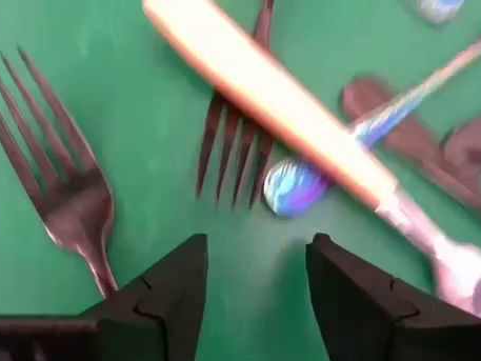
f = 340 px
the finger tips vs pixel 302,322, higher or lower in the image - Higher.
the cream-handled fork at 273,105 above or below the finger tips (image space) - Above.
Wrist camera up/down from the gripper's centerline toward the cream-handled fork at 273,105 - Up.
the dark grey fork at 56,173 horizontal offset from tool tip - 7 cm left.
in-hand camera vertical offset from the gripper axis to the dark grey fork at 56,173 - 2 cm up.
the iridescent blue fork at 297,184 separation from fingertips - 3 cm.
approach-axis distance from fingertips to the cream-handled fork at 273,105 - 2 cm.
